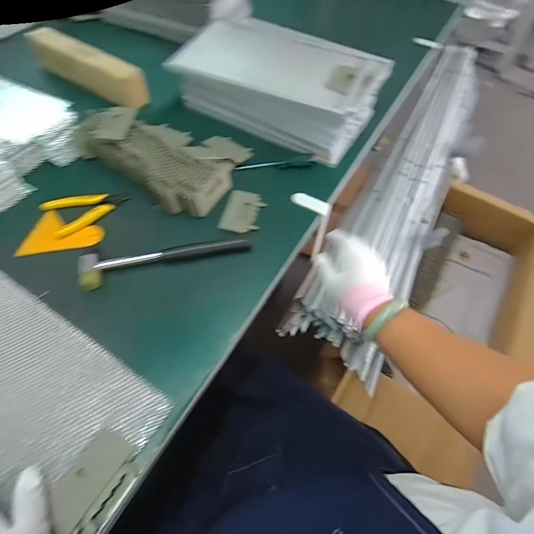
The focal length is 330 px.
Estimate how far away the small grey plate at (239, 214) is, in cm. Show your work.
Opposite edges: (250, 192), (235, 233)
Physical size parallel to the image plane ≈ 7.0 cm
Apparent size = √((250 - 235)² + (233 - 192)²) = 44 px
Depth = focal length × physical size / apparent size = 330 × 7.0 / 44 = 52.5 cm
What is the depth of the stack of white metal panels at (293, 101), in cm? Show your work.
Opposite edges: (181, 46), (368, 121)
Physical size parallel to the image plane ≈ 40.3 cm
Apparent size = √((368 - 181)² + (121 - 46)²) = 201 px
Depth = focal length × physical size / apparent size = 330 × 40.3 / 201 = 66.2 cm
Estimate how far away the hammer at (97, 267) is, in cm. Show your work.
Opposite edges: (78, 282), (249, 240)
Physical size parallel to the image plane ≈ 25.6 cm
Apparent size = √((249 - 78)² + (282 - 240)²) = 176 px
Depth = focal length × physical size / apparent size = 330 × 25.6 / 176 = 48.0 cm
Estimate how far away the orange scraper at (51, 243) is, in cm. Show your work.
Opposite edges: (17, 248), (104, 236)
Physical size parallel to the image plane ≈ 12.9 cm
Apparent size = √((104 - 17)² + (248 - 236)²) = 88 px
Depth = focal length × physical size / apparent size = 330 × 12.9 / 88 = 48.4 cm
